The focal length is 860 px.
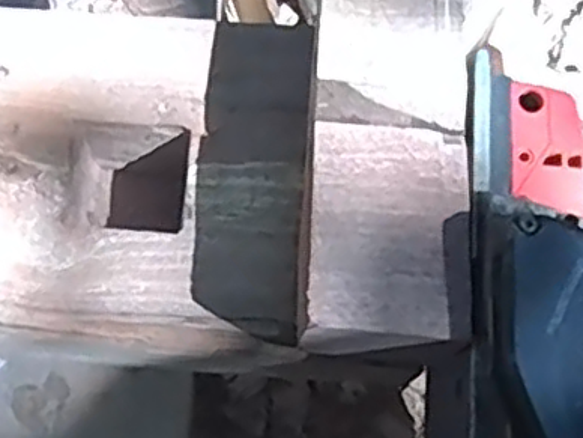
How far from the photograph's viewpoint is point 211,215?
40.3 cm

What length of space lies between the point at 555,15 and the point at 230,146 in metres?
0.384

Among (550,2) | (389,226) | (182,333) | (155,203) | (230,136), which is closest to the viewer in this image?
(389,226)

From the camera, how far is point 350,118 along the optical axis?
35.0 cm

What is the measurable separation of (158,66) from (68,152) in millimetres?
63

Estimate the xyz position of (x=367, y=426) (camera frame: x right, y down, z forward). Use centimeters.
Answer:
(4.9, 13.5, 57.1)

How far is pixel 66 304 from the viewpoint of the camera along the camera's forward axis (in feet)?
1.254

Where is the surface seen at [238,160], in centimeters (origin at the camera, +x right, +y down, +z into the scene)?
(-2.6, -2.8, 41.7)

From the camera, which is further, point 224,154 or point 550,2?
point 550,2

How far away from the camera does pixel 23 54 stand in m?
0.425

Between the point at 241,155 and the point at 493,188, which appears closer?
the point at 493,188

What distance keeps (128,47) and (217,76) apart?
0.048m

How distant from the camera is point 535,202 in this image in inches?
13.58

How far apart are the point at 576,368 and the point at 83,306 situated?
20.6cm

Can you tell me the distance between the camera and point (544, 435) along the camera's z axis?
0.297 metres

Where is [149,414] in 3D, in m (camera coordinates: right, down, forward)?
(-0.072, 0.099, 0.434)

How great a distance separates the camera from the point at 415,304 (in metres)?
0.326

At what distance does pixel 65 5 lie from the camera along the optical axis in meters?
0.517

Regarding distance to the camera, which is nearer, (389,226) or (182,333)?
(389,226)

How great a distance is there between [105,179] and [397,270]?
0.682ft

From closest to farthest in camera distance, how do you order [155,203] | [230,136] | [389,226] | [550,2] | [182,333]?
[389,226], [182,333], [230,136], [155,203], [550,2]

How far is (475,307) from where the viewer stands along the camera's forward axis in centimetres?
32.9

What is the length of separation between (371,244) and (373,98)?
0.062m
